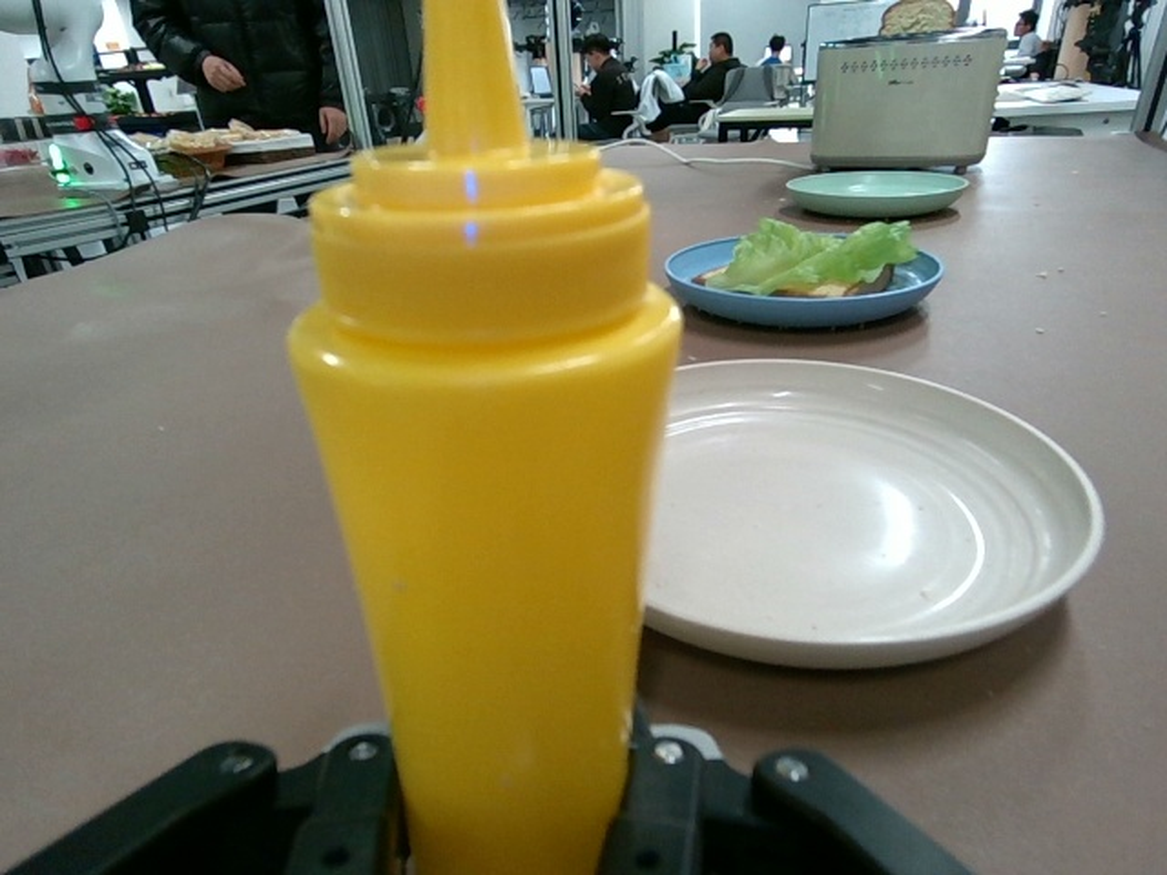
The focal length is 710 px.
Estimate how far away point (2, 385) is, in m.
0.46
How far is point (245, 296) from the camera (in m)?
0.62
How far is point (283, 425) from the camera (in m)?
0.38
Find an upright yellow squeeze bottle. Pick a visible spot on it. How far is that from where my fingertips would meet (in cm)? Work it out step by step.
Where the fingertips would meet: at (541, 697), depth ≈ 16.4 cm
Upright yellow squeeze bottle: at (484, 474), depth ≈ 7.3 cm
Forward = object depth − fingertip depth = 7.3 − 16.4 = -9.1 cm
Right of the fingertips ≈ 0.0 cm
Down from the fingertips ≈ -5.6 cm
Distance = √(forward² + right² + down²) = √((-9.1)² + 0.0² + (-5.6)²) = 10.7 cm
